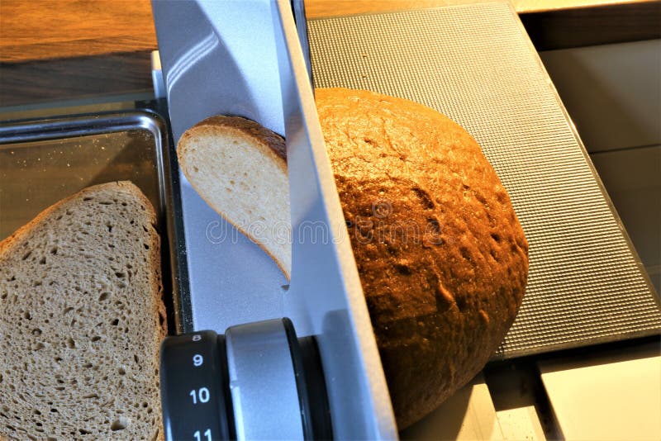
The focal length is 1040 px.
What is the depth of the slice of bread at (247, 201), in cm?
50.5
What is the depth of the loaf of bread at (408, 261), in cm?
44.6
